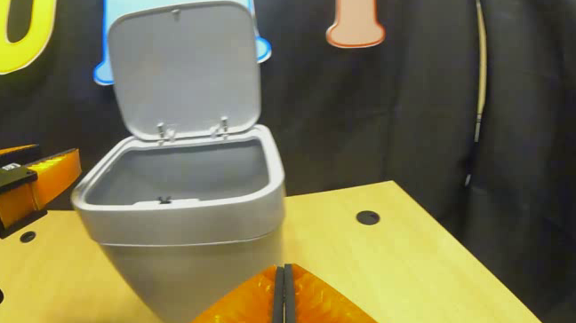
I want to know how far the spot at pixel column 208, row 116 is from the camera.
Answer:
35.6 centimetres
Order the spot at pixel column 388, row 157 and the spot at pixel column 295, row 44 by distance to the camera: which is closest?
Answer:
The spot at pixel column 295, row 44
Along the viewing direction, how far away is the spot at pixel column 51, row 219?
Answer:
53.6 centimetres
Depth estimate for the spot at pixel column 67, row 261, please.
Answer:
41.8 centimetres
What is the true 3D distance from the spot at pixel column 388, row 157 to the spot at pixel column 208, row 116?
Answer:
51.3 centimetres
